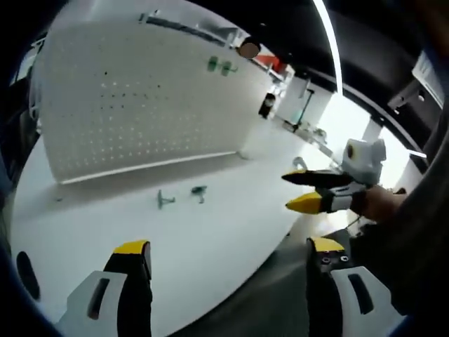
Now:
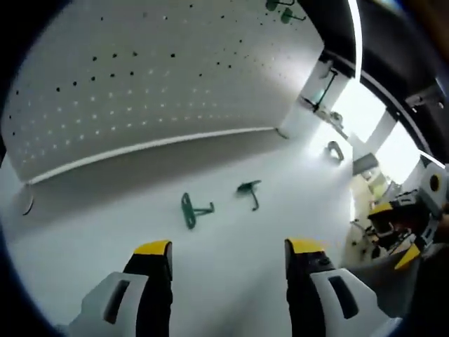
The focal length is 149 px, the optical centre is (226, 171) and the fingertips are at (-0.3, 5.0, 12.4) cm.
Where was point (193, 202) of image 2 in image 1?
[163, 195]
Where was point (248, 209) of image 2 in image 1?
[196, 202]
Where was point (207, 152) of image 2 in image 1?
[177, 170]
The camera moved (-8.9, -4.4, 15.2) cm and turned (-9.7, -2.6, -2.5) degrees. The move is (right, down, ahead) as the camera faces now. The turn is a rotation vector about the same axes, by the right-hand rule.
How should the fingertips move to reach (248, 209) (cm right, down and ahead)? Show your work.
In image 1: (196, 202)
Lens distortion: small
Corrected for the turn = (196, 202) rotated by (9.7, 2.6, 2.5) degrees = (203, 175)
Parallax in x = 203 − 248 = -45 px
Pixels from centre = 203 − 226 = -23 px
Depth = (focal length × move right − pixels from centre × move ahead) ÷ parallax = (149 × (-8.9) − (-23) × 15.2) ÷ (-45) = (-1326.1 − (-349.6)) ÷ (-45) = -976.5 ÷ (-45) = 21.7 cm
Right of the camera = (x − centre x) × depth ÷ focal length = (248 − 226) × 21.7 ÷ 149 = 3.2 cm
Down from the camera = (y − centre y) × depth ÷ focal length = (209 − 171) × 21.7 ÷ 149 = 5.5 cm
Offset = (right, down, depth) − fingertips = (3.2, 5.5, 21.7) − (-0.3, 5.0, 12.4) = (3.5, 0.5, 9.3) cm
Between the fingers? no
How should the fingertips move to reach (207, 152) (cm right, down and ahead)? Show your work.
In image 1: (177, 170)
Lens distortion: too large to triangulate
Estimated depth ≈ 27.0 cm
Right of the camera ≈ -3.6 cm
Down from the camera ≈ -3.6 cm
Offset = (right, down, depth) − fingertips = (-3.6, -3.6, 27.0) − (-0.3, 5.0, 12.4) = (-3.3, -8.6, 14.6) cm
Between the fingers? no
